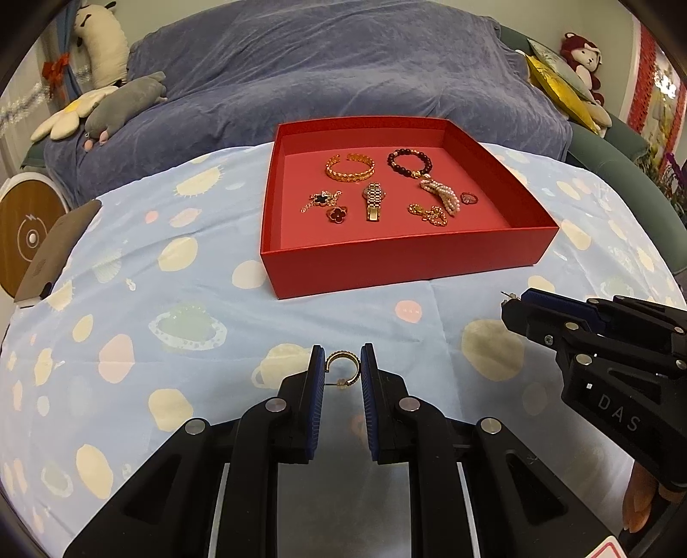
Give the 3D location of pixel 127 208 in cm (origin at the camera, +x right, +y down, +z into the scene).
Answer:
(-31.6, -11.6, 27.6)

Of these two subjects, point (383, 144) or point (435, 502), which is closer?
point (435, 502)

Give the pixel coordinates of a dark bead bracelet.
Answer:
(408,162)

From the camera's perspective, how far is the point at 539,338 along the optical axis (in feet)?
0.335

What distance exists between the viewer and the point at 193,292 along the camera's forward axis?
19.4 cm

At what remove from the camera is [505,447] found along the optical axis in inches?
2.13

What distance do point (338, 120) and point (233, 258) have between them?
0.743 ft

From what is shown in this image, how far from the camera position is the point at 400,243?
0.533 feet

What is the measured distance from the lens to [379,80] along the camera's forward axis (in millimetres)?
665

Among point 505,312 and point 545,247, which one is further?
point 545,247

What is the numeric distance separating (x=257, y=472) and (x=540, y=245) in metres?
0.249

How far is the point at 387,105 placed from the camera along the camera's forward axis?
661 millimetres

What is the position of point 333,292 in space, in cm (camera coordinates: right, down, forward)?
(-0.9, 0.3, 19.4)

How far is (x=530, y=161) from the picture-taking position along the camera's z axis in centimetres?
36.3

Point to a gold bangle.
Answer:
(350, 168)

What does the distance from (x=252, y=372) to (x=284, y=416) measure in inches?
3.67

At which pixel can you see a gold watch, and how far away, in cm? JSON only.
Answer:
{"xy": [375, 200], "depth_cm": 24.8}

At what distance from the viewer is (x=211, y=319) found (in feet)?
0.587

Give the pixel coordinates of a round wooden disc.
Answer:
(26, 228)

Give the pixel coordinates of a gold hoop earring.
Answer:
(344, 370)

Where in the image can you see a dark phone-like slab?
(56, 253)

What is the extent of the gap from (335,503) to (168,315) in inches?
7.15
